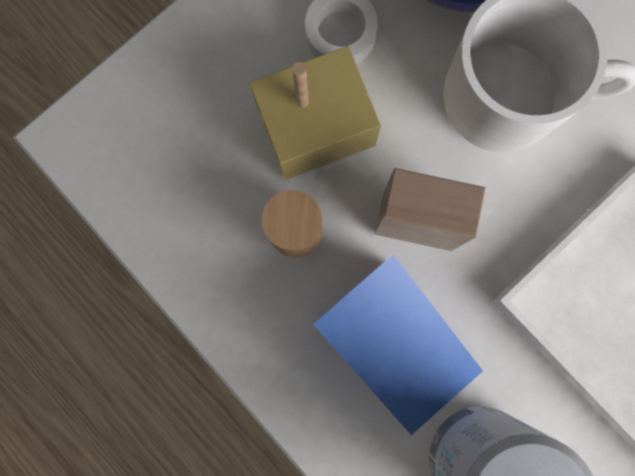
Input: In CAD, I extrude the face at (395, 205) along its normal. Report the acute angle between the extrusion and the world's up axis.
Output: 0°
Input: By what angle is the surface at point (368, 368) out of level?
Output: 29°
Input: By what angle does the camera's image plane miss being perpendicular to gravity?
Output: 6°
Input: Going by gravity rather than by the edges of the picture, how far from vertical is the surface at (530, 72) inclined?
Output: 90°
